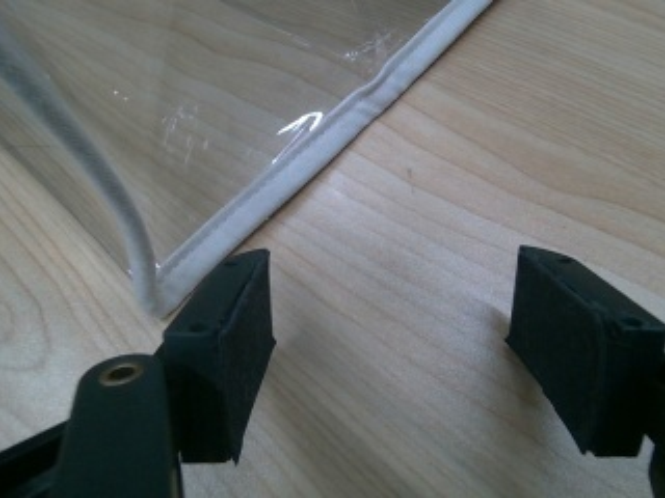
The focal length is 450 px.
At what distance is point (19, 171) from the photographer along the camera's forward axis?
153 millimetres

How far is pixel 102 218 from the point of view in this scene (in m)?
0.139

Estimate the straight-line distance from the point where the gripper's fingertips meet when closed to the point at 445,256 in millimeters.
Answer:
18

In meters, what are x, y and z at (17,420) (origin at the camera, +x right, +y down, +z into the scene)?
(-0.073, 0.040, 0.109)

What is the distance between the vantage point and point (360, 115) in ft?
0.493

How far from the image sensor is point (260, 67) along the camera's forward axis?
0.556 ft

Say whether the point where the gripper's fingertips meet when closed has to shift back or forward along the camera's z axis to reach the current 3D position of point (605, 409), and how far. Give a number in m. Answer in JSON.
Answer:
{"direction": "back", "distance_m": 0.049}

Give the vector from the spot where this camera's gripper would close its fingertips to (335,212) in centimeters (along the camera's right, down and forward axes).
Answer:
(-1.4, -1.7, 2.0)

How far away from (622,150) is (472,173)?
0.047 metres

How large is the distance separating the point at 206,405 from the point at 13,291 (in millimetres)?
95

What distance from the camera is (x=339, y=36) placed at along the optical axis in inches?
6.86

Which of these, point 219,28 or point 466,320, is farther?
point 219,28

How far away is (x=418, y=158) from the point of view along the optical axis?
139 mm

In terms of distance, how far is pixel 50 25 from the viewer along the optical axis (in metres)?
0.197

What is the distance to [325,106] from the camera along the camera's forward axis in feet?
0.510

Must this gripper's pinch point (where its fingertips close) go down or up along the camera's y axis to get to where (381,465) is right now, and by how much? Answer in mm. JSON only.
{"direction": "down", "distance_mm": 40}

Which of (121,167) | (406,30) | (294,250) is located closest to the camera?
(294,250)

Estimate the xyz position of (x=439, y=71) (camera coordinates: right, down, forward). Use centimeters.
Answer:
(3.8, -6.4, 15.9)

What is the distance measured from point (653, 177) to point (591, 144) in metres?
0.020

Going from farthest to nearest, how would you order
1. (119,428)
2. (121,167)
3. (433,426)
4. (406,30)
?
(406,30)
(121,167)
(433,426)
(119,428)

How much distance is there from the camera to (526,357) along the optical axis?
95mm

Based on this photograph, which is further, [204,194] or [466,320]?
[204,194]

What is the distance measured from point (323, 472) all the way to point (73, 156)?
0.122m

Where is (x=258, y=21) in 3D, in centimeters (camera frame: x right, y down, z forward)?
(-3.0, -9.2, 18.4)

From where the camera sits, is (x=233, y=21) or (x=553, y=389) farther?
(x=233, y=21)

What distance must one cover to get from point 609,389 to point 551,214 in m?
0.072
